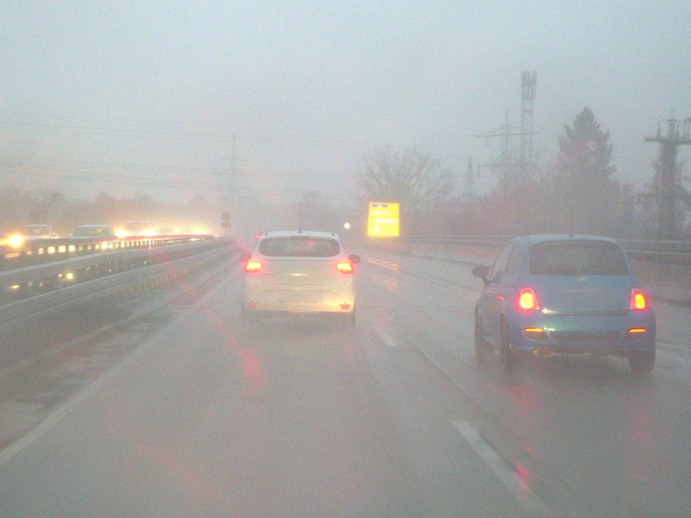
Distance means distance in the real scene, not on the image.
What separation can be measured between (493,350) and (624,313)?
1.34 meters

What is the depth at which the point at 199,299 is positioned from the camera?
71.6 ft

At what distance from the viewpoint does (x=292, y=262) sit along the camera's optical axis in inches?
867

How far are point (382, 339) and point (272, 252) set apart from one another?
1.99 m

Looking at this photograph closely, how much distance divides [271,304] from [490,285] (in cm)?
702

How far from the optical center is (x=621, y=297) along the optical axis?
1535 cm

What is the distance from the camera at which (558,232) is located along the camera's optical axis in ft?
50.6

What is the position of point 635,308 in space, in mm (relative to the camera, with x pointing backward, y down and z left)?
(-15347, 486, -2861)

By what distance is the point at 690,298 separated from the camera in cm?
1545

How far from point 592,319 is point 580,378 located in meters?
0.59

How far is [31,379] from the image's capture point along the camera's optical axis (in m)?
15.1

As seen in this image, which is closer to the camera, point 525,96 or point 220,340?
point 525,96

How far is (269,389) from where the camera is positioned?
22.1 m

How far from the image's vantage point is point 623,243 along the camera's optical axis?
1548 cm

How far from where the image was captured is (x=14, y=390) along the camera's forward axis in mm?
13927

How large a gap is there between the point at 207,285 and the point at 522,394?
25.4ft

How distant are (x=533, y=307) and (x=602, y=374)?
0.93 metres

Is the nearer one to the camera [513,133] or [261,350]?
[513,133]

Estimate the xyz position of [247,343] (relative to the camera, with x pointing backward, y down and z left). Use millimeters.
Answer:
(-22026, 1187, 1388)

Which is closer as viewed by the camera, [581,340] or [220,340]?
[581,340]

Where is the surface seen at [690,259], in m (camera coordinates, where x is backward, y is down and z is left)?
(-15.41, 0.01, -3.41)
